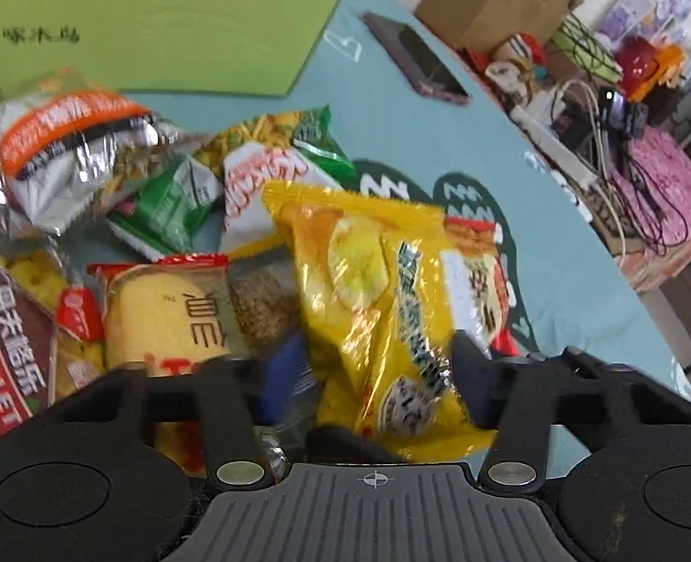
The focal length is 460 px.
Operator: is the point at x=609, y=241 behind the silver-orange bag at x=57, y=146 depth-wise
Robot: yes
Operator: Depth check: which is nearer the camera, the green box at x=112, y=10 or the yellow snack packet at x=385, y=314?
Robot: the yellow snack packet
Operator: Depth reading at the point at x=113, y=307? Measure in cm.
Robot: 14.3 cm
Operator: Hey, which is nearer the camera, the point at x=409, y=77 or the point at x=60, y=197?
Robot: the point at x=60, y=197
